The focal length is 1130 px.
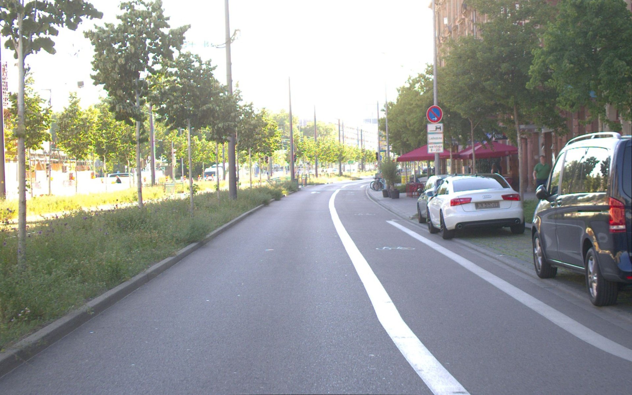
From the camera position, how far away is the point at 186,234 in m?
22.8

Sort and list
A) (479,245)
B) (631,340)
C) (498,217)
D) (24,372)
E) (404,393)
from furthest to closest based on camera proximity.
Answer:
(498,217)
(479,245)
(631,340)
(24,372)
(404,393)

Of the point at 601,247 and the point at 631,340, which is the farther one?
the point at 601,247

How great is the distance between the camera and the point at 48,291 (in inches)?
438

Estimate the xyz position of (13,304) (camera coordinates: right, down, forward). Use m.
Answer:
(-2.87, 1.05, 10.75)

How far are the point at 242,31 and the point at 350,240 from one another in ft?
88.6

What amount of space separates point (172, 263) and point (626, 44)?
1152 centimetres

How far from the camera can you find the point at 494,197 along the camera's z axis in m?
25.1

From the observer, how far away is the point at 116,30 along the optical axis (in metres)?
23.3

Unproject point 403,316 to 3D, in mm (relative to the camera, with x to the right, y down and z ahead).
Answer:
(923, 1250, 11573)

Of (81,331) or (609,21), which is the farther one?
(609,21)

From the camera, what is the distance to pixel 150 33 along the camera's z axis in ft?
77.4

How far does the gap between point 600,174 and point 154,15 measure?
13.2 m

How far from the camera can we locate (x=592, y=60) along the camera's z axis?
23428 millimetres

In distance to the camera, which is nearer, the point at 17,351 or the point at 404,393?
the point at 404,393

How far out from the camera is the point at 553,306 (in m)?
12.4

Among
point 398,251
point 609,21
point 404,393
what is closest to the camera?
point 404,393

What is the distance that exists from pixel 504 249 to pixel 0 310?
11.7 metres

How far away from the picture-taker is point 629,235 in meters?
11.6

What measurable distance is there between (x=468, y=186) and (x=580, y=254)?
1164 centimetres

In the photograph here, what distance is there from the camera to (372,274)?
52.6ft

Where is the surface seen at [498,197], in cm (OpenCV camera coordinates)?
(411, 9, 2511)

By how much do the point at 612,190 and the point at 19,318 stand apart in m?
6.24
